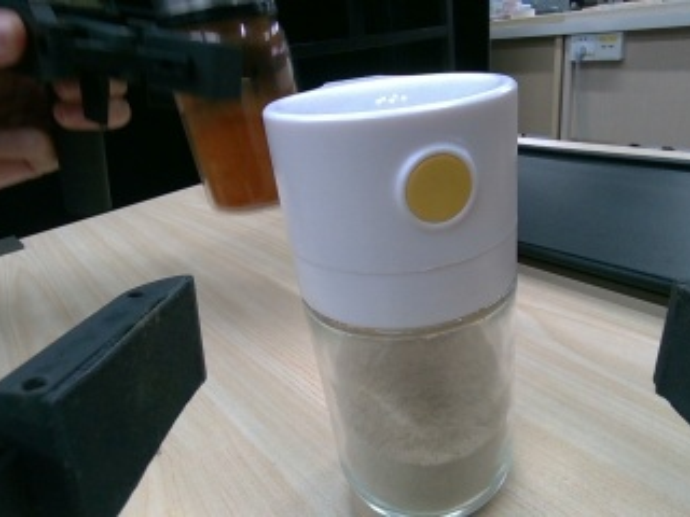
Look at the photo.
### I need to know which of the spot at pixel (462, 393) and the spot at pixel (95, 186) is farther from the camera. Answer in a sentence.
I'd go with the spot at pixel (95, 186).

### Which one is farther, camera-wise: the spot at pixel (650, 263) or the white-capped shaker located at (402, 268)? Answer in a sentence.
The spot at pixel (650, 263) is further.

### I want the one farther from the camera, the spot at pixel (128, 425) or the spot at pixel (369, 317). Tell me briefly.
Farther: the spot at pixel (369, 317)

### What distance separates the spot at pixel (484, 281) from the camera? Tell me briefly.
Close to 3.9 inches.

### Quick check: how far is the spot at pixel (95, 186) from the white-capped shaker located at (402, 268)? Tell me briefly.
Somewhere around 9.7 inches.

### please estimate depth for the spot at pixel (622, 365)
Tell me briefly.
7.4 inches from the camera.

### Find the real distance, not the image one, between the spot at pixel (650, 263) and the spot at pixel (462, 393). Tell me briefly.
About 7.8 inches apart.

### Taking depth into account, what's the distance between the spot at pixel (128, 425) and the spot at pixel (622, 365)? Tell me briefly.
approx 7.5 inches

